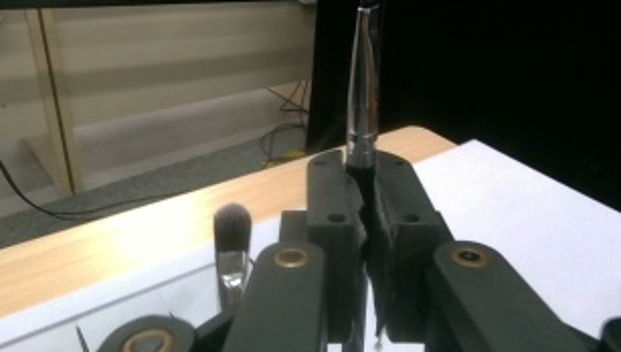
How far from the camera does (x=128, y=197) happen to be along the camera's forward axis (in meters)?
1.541

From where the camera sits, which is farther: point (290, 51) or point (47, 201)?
point (290, 51)

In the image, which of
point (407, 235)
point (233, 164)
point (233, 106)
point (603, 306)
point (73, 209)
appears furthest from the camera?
point (233, 106)

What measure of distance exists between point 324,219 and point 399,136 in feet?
1.943

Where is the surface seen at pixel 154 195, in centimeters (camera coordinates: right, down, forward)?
(-55.7, 6.8, 157.8)

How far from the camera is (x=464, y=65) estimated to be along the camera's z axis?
1191 millimetres

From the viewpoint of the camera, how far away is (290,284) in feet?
0.213

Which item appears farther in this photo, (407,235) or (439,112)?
(439,112)

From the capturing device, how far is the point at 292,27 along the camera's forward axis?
1747 mm

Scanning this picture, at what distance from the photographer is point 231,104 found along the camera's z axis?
6.693 feet

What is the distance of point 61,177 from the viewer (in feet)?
4.683

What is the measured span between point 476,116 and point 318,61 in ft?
1.670

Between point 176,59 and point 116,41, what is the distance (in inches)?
8.33

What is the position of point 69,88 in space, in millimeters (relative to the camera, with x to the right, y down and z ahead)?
(-719, -263, 1304)

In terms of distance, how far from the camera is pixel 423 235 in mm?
77

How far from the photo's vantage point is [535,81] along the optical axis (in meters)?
1.039

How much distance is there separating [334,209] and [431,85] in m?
1.304
